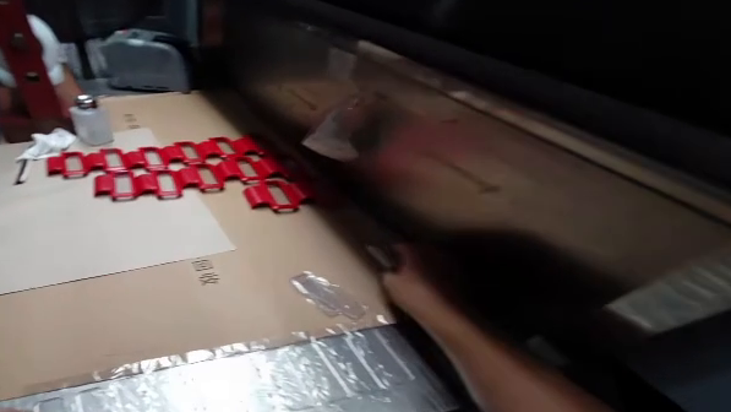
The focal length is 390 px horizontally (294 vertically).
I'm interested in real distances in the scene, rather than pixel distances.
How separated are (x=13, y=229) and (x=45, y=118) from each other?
1.102ft

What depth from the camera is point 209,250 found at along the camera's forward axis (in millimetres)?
487

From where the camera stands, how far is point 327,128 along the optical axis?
1.954ft

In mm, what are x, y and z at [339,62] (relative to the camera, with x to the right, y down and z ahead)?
(-46, -258, 631)

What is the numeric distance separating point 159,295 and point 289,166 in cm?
39.4

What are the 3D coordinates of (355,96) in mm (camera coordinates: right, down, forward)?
(-22, -190, 604)

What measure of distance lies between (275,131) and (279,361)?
2.031ft

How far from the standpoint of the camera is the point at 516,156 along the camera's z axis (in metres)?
0.453

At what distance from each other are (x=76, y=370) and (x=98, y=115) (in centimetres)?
58.2

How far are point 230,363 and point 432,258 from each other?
0.304 meters

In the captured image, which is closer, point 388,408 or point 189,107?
point 388,408

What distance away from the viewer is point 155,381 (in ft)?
1.005

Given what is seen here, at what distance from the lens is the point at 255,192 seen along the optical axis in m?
0.617

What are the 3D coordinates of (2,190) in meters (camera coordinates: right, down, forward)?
(-0.554, -0.057, 0.479)

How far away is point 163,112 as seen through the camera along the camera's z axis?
837 millimetres

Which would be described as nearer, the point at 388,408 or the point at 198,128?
the point at 388,408

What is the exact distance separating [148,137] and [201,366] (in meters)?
0.605

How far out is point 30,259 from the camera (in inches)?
15.05

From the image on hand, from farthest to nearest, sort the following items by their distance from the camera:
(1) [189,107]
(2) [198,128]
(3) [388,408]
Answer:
(1) [189,107] > (2) [198,128] > (3) [388,408]

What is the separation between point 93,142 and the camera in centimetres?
65.5

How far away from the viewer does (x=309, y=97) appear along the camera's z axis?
0.729 m

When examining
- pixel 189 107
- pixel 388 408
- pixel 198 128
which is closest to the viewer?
pixel 388 408
